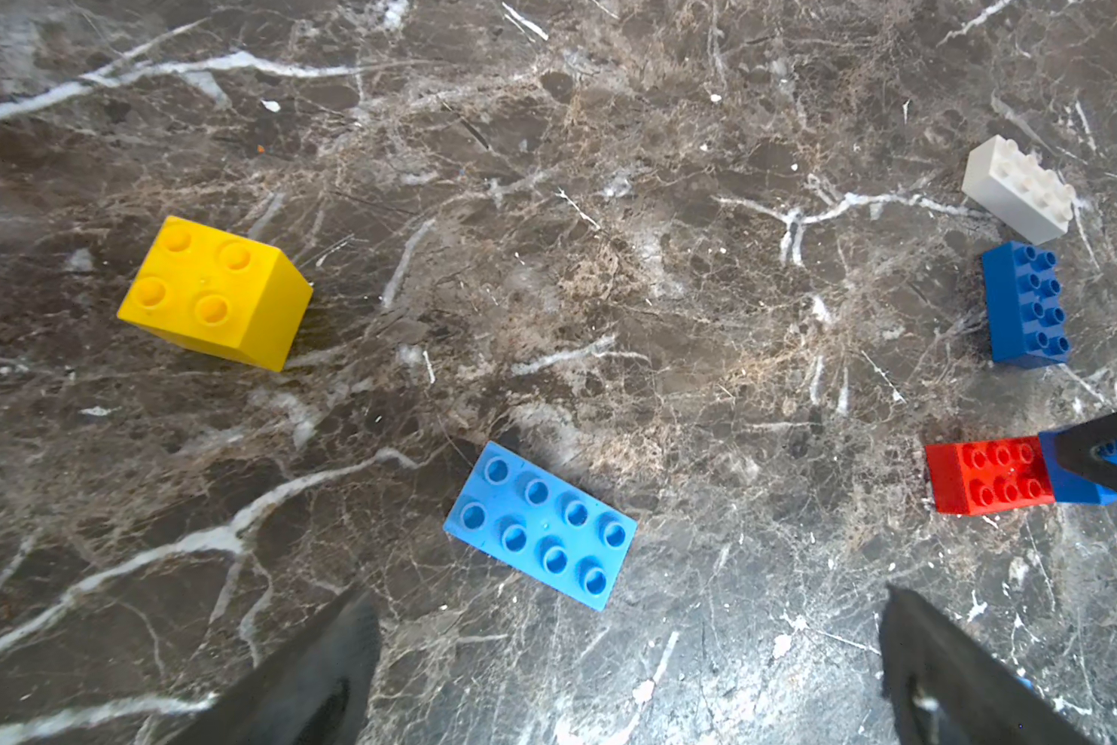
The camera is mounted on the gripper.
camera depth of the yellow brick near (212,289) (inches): 5.9
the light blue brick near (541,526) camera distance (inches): 7.1
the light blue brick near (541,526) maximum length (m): 0.063
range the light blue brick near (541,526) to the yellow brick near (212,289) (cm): 12.4
